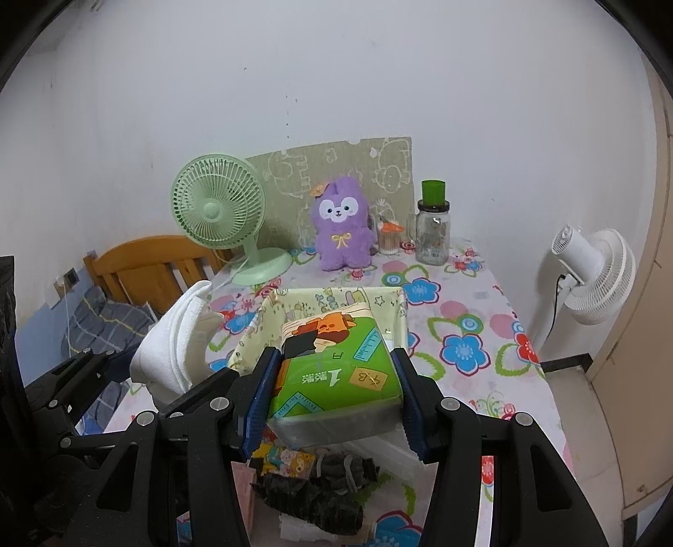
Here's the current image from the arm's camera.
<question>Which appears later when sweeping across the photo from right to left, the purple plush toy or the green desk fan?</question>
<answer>the green desk fan</answer>
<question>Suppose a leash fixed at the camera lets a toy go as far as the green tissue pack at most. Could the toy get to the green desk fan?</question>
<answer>no</answer>
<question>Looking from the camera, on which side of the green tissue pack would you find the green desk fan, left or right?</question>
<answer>left</answer>
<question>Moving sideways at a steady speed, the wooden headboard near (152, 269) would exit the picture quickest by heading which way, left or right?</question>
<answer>left</answer>
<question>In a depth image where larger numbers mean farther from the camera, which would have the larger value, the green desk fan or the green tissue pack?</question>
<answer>the green desk fan</answer>
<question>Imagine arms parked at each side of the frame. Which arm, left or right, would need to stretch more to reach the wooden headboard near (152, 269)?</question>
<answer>right</answer>
